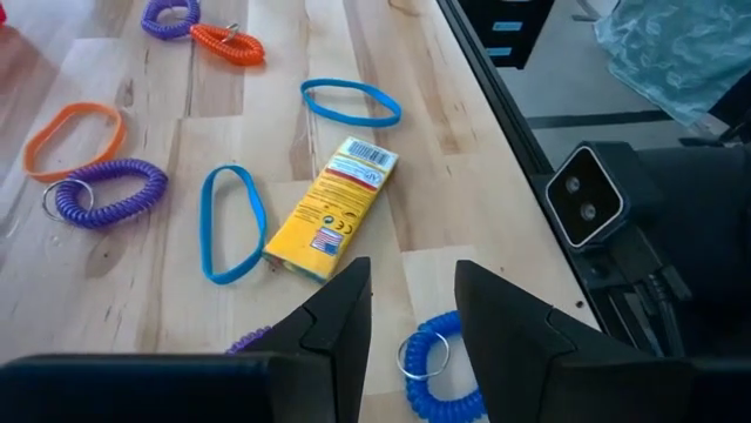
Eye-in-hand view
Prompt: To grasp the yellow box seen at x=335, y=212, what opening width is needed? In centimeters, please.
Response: 4 cm

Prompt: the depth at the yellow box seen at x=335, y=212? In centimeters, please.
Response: 21 cm

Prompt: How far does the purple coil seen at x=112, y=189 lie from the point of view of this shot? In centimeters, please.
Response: 22 cm

